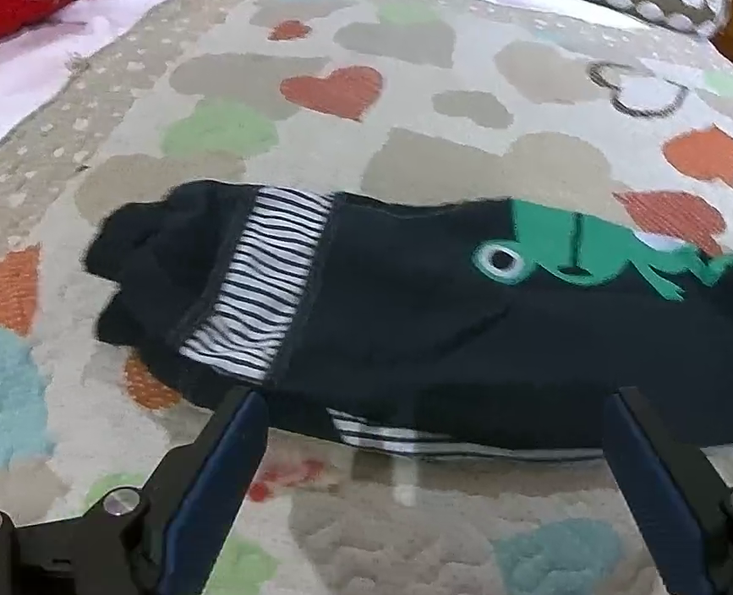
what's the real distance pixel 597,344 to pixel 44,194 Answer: about 0.390 m
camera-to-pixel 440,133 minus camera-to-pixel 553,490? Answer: about 0.172 m
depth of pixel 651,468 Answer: about 0.080 m
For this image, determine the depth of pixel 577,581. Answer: about 0.191 m
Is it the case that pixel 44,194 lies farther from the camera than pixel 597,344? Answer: yes
